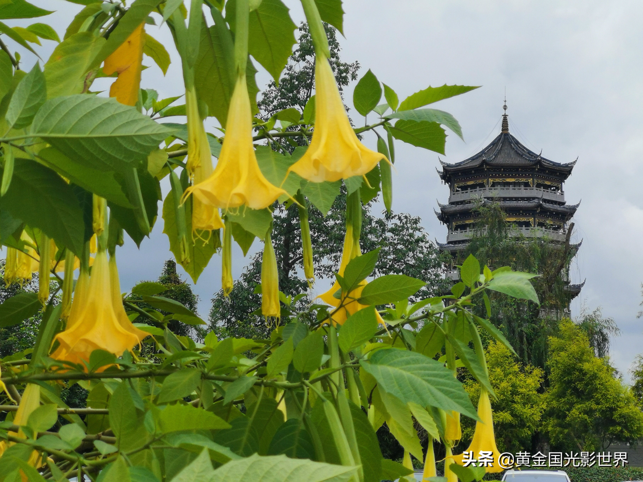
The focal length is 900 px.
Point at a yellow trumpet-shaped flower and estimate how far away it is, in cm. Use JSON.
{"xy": [199, 164], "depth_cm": 142.6}
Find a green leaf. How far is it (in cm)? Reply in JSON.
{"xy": [98, 131], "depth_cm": 142.2}
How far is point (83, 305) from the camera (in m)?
1.454
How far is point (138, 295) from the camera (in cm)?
155.4
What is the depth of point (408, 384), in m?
1.446
